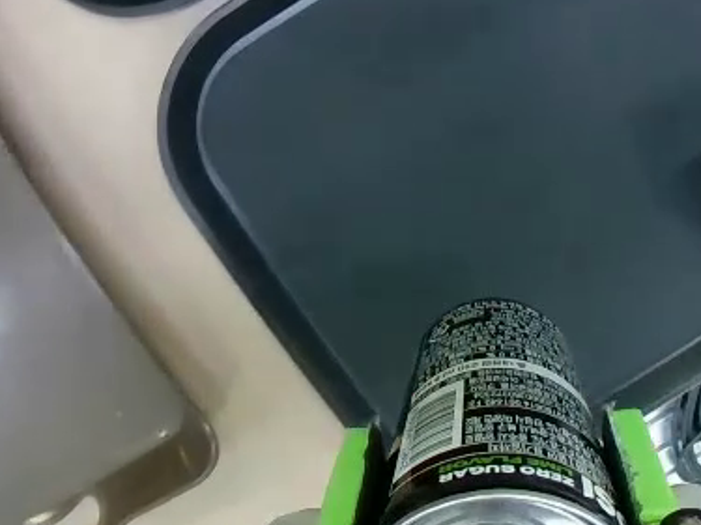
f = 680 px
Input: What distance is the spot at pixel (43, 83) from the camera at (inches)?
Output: Roughly 11.1 in
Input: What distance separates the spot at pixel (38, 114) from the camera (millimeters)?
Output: Roughly 287 mm
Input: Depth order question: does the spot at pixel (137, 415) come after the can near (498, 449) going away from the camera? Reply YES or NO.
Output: YES
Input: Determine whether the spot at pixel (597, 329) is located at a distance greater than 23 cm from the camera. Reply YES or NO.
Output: YES
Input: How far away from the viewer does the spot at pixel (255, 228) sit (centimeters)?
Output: Roughly 30.1 cm
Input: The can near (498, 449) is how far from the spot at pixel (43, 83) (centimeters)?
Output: Roughly 26.3 cm
